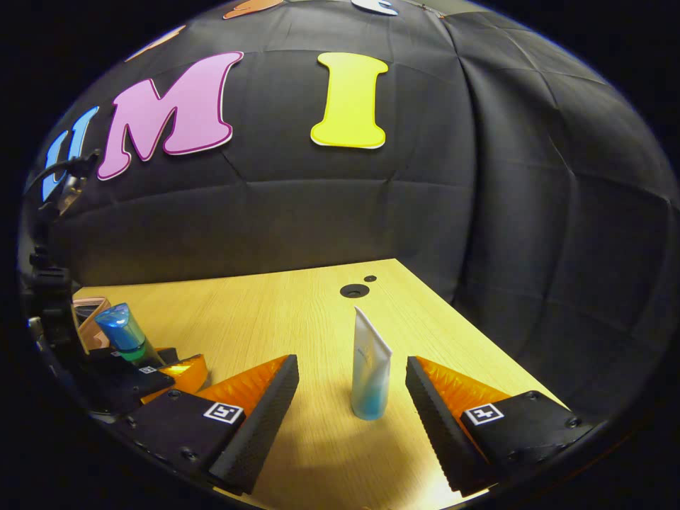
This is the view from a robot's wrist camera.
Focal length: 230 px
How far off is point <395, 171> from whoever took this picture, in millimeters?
466 mm.
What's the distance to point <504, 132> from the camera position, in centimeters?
39.9 cm.
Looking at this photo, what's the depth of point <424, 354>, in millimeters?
243 mm.
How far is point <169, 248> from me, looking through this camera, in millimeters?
423 mm.
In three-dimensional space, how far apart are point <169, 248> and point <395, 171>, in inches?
22.1 in.
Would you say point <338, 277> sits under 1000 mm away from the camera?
Yes.
